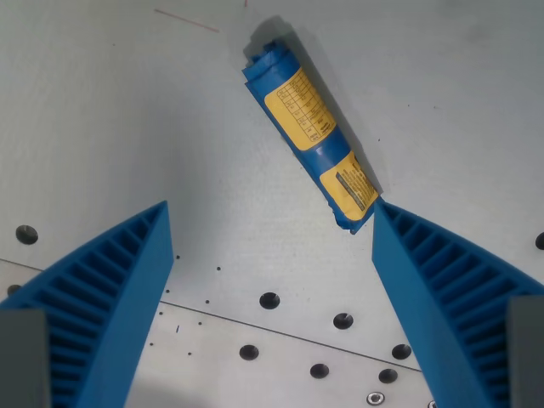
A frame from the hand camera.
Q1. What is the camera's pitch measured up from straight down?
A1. 25 degrees.

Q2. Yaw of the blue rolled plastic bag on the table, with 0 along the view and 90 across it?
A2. 33 degrees.

